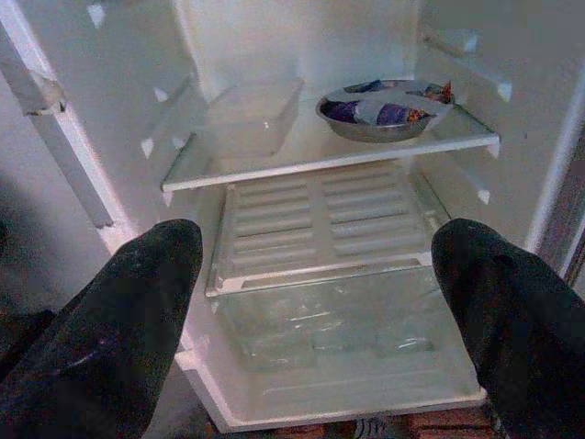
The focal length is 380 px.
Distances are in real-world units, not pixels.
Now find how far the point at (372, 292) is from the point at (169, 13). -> 494 mm.
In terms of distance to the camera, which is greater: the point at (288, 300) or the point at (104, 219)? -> The point at (288, 300).
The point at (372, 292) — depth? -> 562 mm.
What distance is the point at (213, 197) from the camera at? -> 616 mm.
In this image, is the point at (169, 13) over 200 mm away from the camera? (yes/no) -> Yes.
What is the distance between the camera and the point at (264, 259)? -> 526 mm.
